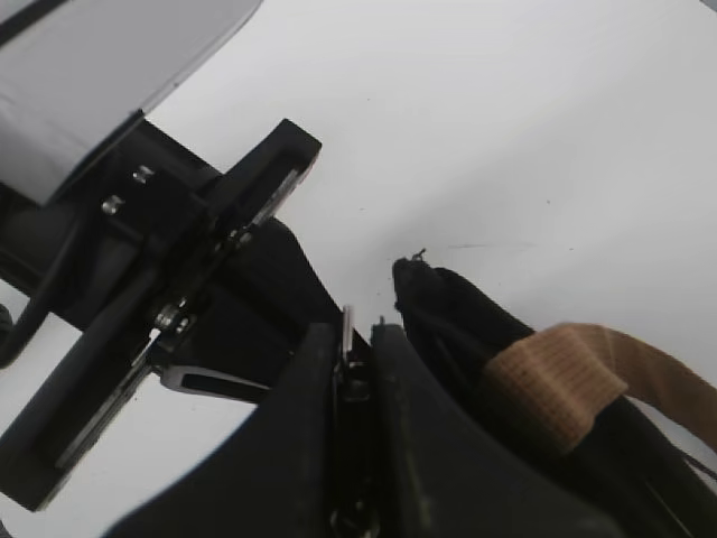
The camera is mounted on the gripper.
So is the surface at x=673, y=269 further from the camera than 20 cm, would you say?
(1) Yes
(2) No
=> 1
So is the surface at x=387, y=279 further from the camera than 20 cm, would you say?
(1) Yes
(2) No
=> 1
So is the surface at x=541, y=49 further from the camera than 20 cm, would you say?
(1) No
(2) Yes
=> 2
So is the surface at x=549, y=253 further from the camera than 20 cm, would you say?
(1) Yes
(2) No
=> 1
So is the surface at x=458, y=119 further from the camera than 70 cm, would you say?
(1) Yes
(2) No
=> 2
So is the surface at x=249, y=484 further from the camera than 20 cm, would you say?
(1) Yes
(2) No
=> 2
